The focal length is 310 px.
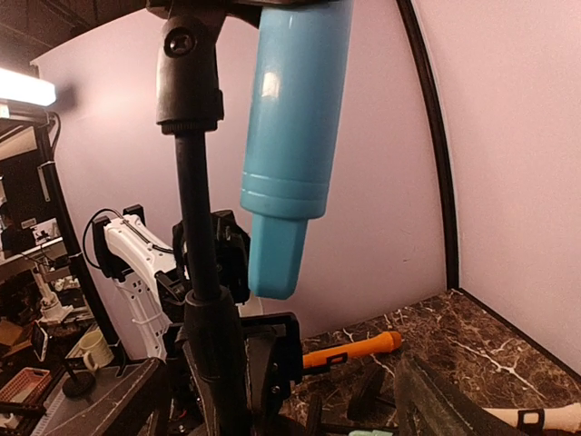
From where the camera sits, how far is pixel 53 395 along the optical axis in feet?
2.101

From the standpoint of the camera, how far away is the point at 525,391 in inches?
15.04

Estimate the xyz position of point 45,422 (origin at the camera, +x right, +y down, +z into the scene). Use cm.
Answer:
(-62.0, 53.5, 52.8)

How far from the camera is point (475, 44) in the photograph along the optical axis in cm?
49.9

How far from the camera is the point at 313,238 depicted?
0.777 metres

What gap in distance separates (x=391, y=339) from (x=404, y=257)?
27.1cm

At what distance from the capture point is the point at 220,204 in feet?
2.424

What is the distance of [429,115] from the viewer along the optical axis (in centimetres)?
73.4

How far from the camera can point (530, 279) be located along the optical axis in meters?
0.508

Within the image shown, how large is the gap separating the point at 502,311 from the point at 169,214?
0.866 metres

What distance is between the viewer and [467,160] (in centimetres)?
66.2

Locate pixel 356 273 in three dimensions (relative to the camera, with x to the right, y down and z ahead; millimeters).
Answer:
(199, 147, 810)

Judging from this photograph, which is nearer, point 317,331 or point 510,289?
point 510,289

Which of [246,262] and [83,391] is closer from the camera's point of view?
[246,262]

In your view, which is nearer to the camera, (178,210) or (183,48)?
(183,48)

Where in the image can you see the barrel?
(290, 136)

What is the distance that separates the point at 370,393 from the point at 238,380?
42.3 cm

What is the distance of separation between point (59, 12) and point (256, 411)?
3340 millimetres
